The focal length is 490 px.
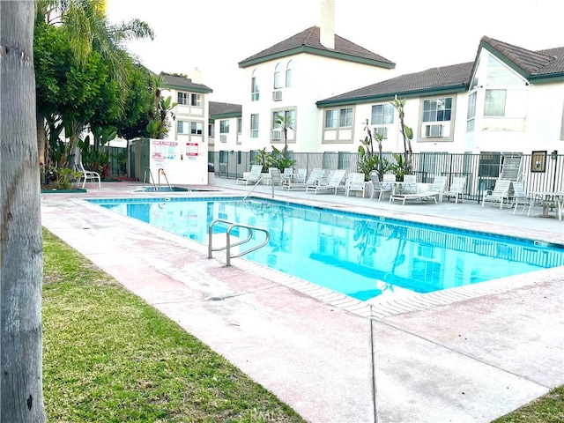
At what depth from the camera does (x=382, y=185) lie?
66.9ft

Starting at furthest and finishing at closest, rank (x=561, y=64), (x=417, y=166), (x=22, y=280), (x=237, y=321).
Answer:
(x=417, y=166), (x=561, y=64), (x=237, y=321), (x=22, y=280)

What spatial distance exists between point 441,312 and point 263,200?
14.6 meters

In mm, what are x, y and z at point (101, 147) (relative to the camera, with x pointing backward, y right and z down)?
(-30000, -10936, -3877)

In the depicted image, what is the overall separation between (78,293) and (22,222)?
3805 mm

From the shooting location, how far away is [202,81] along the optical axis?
1978 inches

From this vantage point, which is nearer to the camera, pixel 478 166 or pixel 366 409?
pixel 366 409

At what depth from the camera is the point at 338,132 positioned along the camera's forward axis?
30.9 meters

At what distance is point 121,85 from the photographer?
67.2 feet

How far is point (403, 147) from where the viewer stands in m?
26.8

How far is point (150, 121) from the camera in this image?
27672 millimetres

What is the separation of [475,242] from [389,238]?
1997 mm

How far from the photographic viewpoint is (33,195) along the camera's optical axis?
75.5 inches

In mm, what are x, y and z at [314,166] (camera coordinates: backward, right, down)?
(-28766, 1872, -2589)

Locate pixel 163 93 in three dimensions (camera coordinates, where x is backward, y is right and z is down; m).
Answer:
(-45.94, -11.01, -10.93)

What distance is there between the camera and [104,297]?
525 cm

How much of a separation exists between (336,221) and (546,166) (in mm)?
9782

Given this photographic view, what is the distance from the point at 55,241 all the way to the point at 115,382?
5964 millimetres

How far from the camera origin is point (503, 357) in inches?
161

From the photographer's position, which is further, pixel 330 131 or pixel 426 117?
pixel 330 131

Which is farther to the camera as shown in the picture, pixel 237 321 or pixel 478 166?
pixel 478 166

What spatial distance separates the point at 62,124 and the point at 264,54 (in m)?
16.5

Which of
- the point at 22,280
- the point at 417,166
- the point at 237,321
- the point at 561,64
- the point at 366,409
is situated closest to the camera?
the point at 22,280
